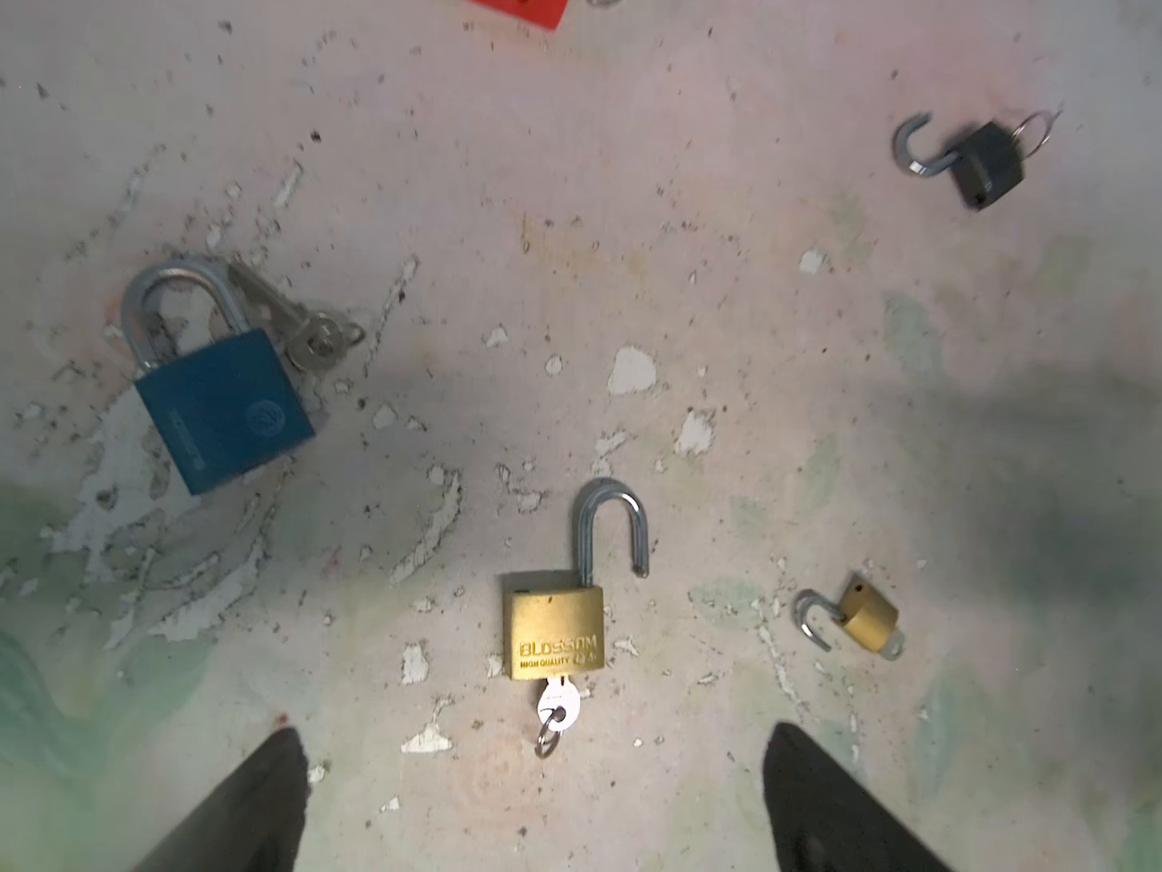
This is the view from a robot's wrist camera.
Q: To keep a tool well away from the brass padlock @ 553,627, on which side of the blue padlock @ 222,401 should it wait, left or right in the image?
A: Left
Q: Suppose a light puff of air blows the blue padlock @ 222,401 slightly toward the camera's left. Do the blue padlock @ 222,401 and the brass padlock @ 553,627 end up closer together or further apart?
A: Further apart
